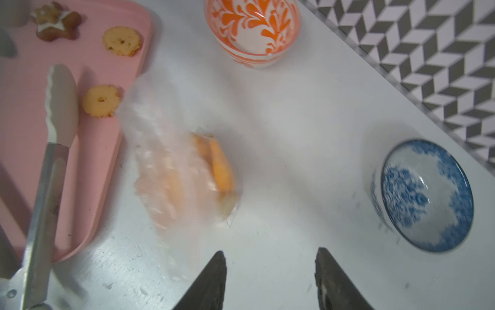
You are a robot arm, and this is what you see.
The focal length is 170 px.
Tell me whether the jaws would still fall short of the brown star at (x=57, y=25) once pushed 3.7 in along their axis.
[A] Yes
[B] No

[A]

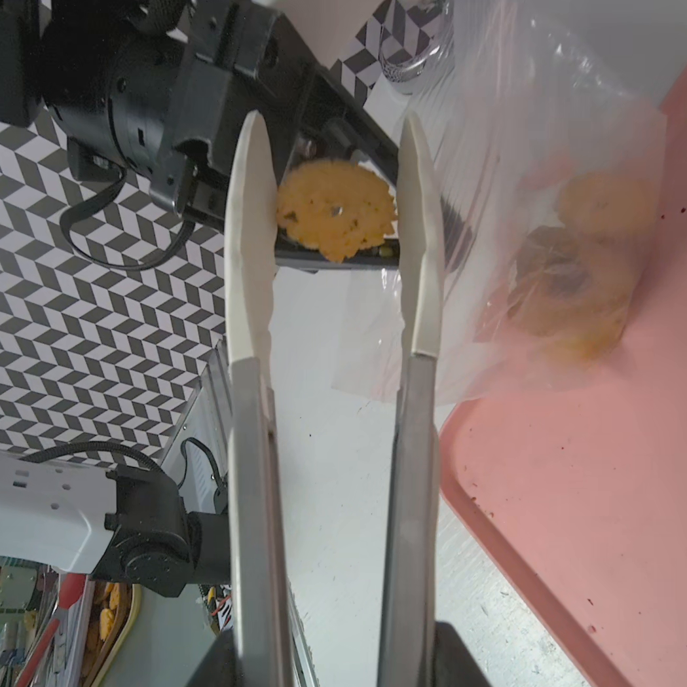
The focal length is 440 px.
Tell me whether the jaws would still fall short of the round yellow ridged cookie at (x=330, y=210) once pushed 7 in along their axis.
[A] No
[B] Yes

[A]

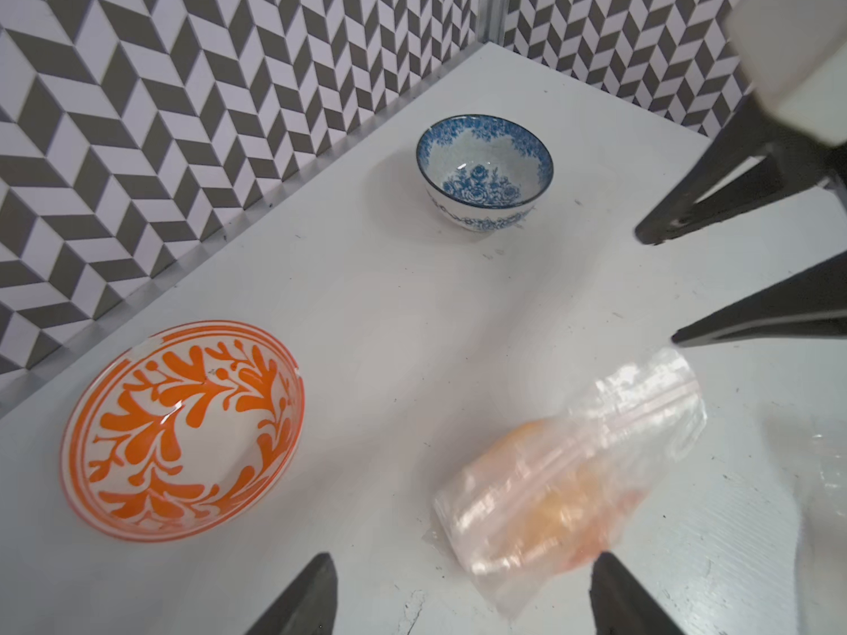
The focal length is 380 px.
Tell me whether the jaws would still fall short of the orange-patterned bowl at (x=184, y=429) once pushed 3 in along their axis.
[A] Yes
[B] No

[A]

